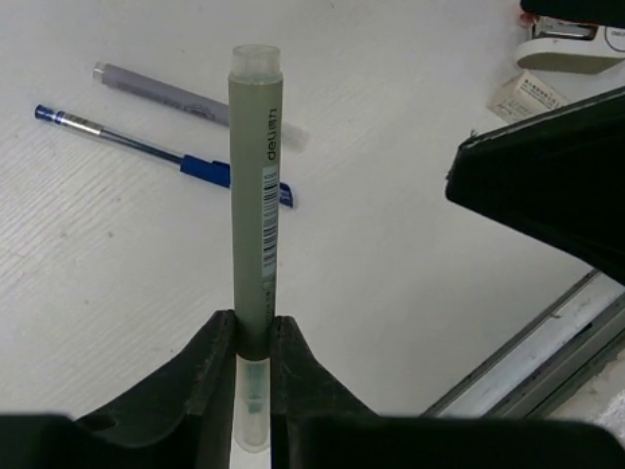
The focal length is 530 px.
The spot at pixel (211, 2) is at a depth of 0.30 m.
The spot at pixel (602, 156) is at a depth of 0.09 m.
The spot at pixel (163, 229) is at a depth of 0.29 m.
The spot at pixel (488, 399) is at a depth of 0.32 m.
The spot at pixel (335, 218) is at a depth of 0.30 m.
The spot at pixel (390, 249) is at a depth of 0.31 m.
